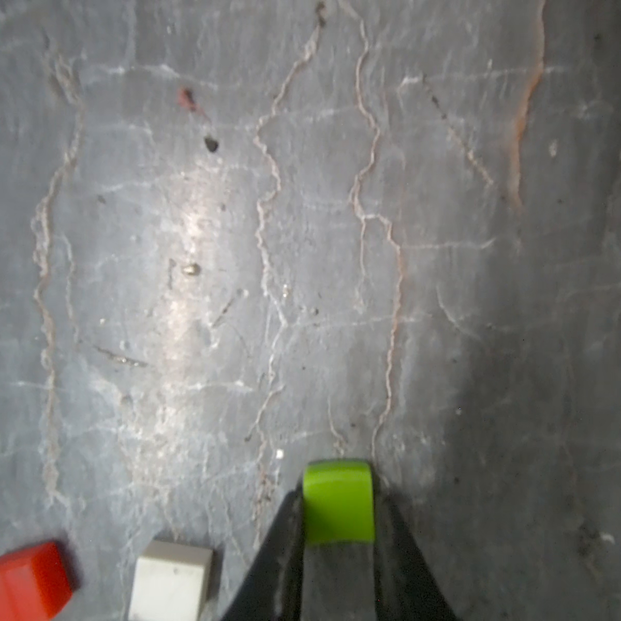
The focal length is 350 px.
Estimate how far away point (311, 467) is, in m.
0.094
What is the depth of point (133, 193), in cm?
9.1
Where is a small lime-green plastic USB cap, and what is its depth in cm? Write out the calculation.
Pixel: (338, 505)
Edges: (303, 504), (374, 501)
Apparent size = √((374 - 303)² + (504 - 501)²) = 71 px
True size ≈ 1.8 cm
Depth = focal length · true size / apparent size = 350 · 1.8 / 71 = 8.9 cm
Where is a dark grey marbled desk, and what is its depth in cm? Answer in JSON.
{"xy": [349, 242], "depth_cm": 9.3}
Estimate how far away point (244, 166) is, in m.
0.091
